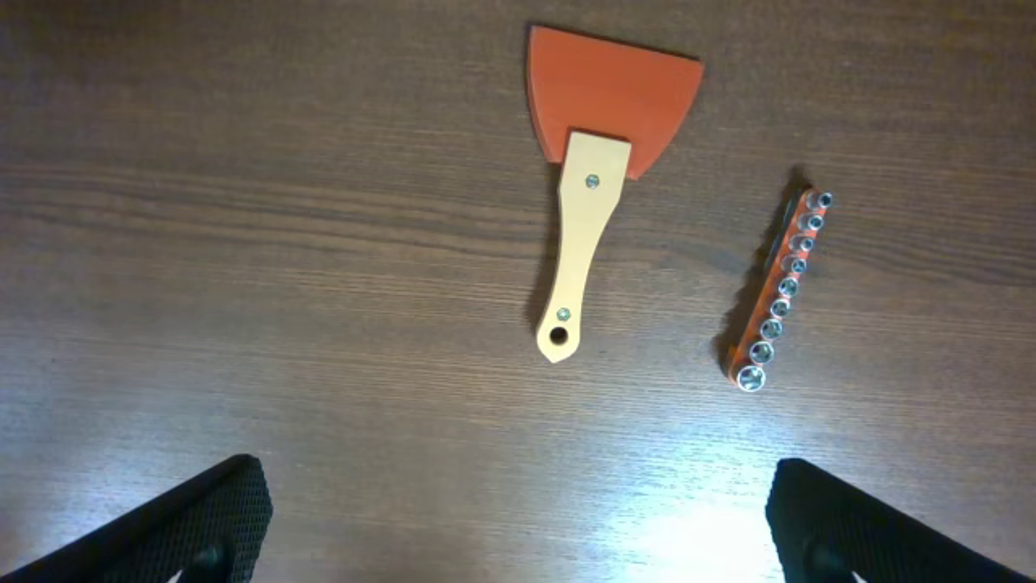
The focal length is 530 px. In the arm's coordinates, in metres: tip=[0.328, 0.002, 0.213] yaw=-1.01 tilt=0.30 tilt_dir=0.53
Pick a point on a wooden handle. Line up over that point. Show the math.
Wooden handle: at (599, 154)
Spot straight below the gripper: (510, 301)
Error right in the picture ≈ 0.048 m
Error up in the picture ≈ 0.086 m
Picture right, in the arm's axes = (cos(yaw), sin(yaw)) = (cos(-1.01), sin(-1.01)) = (0.532, -0.847)
Picture up, in the arm's axes = (-sin(yaw), cos(yaw)) = (0.847, 0.532)
Move = error right × picture right + error up × picture up = 0.048 × (0.532, -0.847) + 0.086 × (0.847, 0.532) = (0.098, 0.005) m
Target = tip + move = (0.328, 0.002) + (0.098, 0.005) = (0.426, 0.007) m
Distance to move = √(0.098² + 0.005²) = 0.098 m
Lined up already (within 0.02 m)? 0.098 ≥ 0.02, so no
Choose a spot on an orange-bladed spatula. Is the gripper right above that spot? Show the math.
Orange-bladed spatula: at (612, 89)
Spot straight below the gripper: (510, 301)
Error right in the picture ≈ 0.055 m
Error up in the picture ≈ 0.121 m
Picture right, in the arm's axes = (cos(yaw), sin(yaw)) = (cos(-1.01), sin(-1.01)) = (0.532, -0.847)
Picture up, in the arm's axes = (-sin(yaw), cos(yaw)) = (0.847, 0.532)
Move = error right × picture right + error up × picture up = 0.055 × (0.532, -0.847) + 0.121 × (0.847, 0.532) = (0.132, 0.018) m
Target = tip + move = (0.328, 0.002) + (0.132, 0.018) = (0.460, 0.020) m
Distance to move = √(0.132² + 0.018²) = 0.133 m
Lined up (within 0.02 m)? 0.133 ≥ 0.02, so no
